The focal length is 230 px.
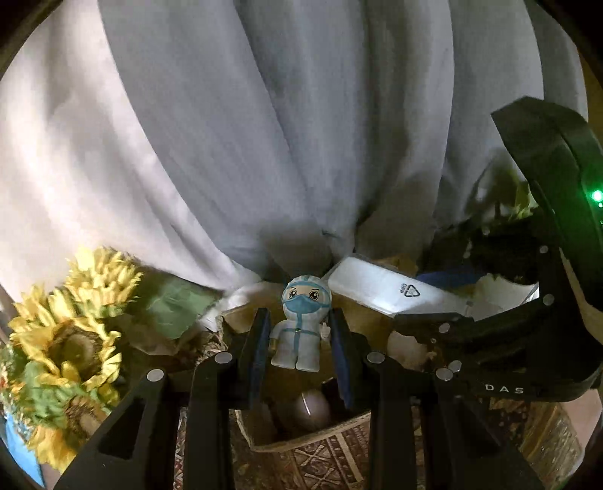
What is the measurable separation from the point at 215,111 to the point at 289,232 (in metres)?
0.145

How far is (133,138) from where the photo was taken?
190 millimetres

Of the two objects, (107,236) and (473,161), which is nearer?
(107,236)

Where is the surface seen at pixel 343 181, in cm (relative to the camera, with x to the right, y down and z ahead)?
(4.9, -8.2, 24.0)

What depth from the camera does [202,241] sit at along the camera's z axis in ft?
1.004

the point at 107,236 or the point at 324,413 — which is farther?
the point at 324,413

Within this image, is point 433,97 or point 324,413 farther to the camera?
point 324,413

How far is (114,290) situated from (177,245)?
106mm

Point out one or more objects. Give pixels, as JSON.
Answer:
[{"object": "patterned brown rug", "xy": [320, 460]}]

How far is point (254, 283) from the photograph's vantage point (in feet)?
1.250

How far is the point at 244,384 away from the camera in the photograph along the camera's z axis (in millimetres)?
69

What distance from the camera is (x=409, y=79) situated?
14.3 centimetres

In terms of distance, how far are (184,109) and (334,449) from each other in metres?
0.402

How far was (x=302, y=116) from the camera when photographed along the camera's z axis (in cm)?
17.6

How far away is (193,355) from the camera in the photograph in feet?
1.108

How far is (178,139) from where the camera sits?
0.173 metres

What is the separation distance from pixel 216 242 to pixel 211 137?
190 millimetres

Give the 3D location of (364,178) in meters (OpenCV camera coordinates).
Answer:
(0.076, -0.090, 0.251)
